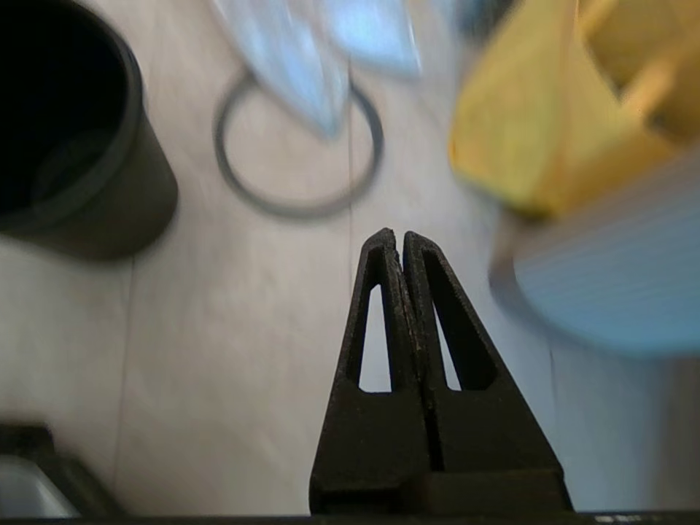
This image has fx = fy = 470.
Operator: What's the distance from my viewpoint to pixel (x=286, y=184)? [metres]
Robot: 0.712 m.
Operator: please estimate depth for the yellow bag at pixel (x=553, y=138)
[metres]
Robot: 0.562 m.
Operator: Could you tell me how far apart pixel (x=637, y=99) and the yellow bag at pixel (x=553, y=138) really are? [metres]
Robot: 0.132 m.
Operator: Would you say pixel (x=637, y=99) lies more than 0.72 m from where the camera is?
Robot: No.
Operator: Could you estimate how far pixel (x=671, y=132) is from the camera? [metres]
Robot: 0.541 m.
Operator: Depth to pixel (x=143, y=172), please. [metres]
Robot: 0.492 m.
Operator: Which is further off, pixel (x=342, y=281) or pixel (x=574, y=154)?
Robot: Pixel (x=342, y=281).
Operator: Pixel (x=527, y=214): less than 0.3 m from camera?
Robot: No.
